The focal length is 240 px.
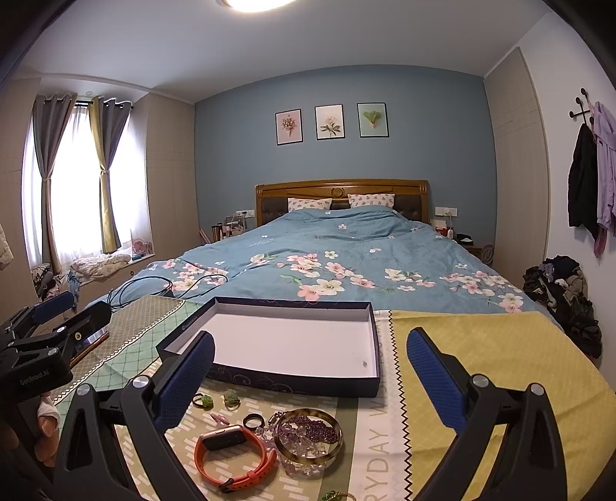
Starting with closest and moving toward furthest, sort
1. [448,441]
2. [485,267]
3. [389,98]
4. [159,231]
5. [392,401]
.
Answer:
[448,441], [392,401], [485,267], [389,98], [159,231]

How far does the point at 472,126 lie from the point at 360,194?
1532mm

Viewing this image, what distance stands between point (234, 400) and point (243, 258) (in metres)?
0.952

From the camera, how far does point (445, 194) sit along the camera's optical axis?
204.6cm

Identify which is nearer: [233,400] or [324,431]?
[324,431]

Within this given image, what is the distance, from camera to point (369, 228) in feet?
5.722

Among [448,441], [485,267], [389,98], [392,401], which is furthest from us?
[389,98]

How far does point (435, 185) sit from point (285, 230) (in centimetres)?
157.9

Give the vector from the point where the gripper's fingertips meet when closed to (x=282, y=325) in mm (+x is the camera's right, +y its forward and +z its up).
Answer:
(-46, 262, -63)

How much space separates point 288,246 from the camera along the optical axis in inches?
43.37

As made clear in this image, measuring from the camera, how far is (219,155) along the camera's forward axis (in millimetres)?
2543

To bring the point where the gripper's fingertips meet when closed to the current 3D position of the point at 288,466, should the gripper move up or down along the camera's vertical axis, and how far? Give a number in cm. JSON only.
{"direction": "down", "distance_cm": 13.7}

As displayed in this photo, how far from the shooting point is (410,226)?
69.29 inches

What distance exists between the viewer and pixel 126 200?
6.638ft

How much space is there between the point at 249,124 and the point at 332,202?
1.392m

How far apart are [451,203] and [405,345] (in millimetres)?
2312

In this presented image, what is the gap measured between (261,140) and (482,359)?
274.5cm

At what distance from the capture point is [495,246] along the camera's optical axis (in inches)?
78.20

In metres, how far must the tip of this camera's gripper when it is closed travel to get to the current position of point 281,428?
0.125

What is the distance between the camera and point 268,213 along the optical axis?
2482mm

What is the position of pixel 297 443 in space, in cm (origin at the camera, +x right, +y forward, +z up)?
(-1.1, 17.2, -16.0)

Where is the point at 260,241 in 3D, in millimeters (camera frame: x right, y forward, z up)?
(-302, 1433, 160)

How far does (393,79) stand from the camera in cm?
179.9

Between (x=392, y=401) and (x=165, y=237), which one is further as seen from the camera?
(x=165, y=237)

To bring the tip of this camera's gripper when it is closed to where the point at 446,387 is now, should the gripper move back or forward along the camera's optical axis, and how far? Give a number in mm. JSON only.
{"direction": "back", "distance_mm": 63}

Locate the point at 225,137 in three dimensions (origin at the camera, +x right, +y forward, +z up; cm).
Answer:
(-102.8, 245.4, 158.0)
